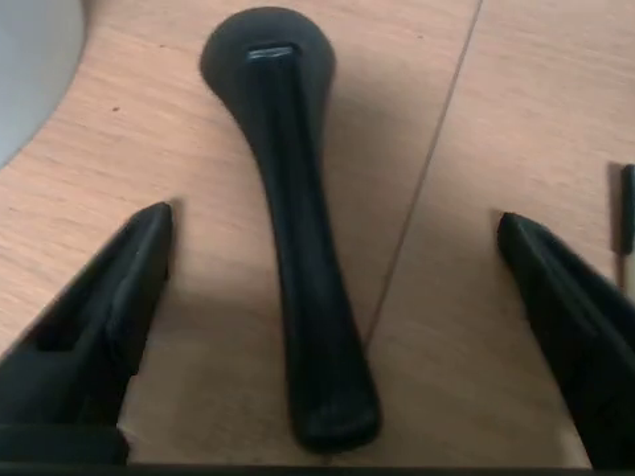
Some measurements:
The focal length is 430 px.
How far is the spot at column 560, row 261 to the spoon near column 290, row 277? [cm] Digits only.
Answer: 6.6
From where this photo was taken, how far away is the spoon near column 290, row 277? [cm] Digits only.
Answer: 11.8
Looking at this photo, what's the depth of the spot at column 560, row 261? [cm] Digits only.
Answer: 10.3
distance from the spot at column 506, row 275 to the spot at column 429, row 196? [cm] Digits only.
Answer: 3.3
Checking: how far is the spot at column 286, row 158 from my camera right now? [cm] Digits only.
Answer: 12.7
